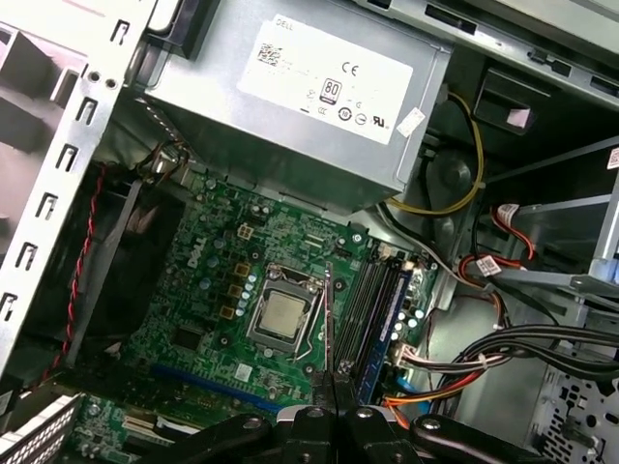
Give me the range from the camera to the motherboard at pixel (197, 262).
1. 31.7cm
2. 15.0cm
1
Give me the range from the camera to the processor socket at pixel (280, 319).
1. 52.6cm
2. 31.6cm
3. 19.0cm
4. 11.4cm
2
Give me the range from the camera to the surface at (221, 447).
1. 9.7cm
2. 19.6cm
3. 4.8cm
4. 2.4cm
1
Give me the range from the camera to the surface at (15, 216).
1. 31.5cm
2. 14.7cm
1
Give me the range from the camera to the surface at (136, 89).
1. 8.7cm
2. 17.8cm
2
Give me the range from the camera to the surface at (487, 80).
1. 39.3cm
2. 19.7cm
2
